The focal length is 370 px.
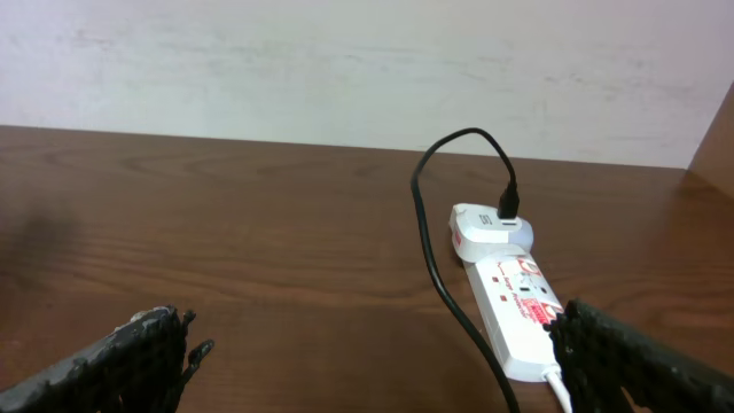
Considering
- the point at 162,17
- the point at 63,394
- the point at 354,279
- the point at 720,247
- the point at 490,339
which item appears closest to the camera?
the point at 63,394

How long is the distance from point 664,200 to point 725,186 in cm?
13.5

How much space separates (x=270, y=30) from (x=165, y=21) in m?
0.147

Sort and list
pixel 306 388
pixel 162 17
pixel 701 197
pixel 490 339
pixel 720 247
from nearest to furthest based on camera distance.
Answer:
pixel 306 388 → pixel 490 339 → pixel 720 247 → pixel 162 17 → pixel 701 197

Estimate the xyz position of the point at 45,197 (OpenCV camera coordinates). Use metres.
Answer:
(-0.382, -0.008, 0.442)

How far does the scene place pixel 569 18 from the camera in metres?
0.525

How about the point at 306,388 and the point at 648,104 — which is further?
the point at 648,104

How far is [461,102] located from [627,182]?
0.960ft

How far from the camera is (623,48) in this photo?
545mm

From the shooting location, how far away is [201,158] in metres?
0.554

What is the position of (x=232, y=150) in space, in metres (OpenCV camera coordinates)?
(-0.207, -0.085, 0.585)

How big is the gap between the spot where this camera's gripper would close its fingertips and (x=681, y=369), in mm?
63

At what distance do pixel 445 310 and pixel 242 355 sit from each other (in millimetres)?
172

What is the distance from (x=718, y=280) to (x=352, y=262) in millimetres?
389

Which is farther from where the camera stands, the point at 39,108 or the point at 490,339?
the point at 39,108

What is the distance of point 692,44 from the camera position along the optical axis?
541mm

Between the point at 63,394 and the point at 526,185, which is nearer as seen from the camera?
the point at 63,394

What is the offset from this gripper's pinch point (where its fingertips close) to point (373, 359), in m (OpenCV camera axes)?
(0.008, 0.083, 0.187)

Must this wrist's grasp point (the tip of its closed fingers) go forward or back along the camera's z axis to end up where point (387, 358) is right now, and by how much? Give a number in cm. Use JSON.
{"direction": "forward", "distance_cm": 18.8}

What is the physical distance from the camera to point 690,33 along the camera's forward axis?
1.750 ft

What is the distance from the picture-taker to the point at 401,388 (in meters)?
0.263

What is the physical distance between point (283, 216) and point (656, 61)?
23.35 inches

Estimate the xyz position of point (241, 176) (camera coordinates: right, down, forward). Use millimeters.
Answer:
(-170, -40, 517)

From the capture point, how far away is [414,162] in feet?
1.938

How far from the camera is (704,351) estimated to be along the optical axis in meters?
0.311

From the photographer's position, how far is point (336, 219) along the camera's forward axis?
0.440 meters

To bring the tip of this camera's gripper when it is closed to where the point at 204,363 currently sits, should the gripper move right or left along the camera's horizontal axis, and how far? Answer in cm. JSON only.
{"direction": "left", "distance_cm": 11.6}
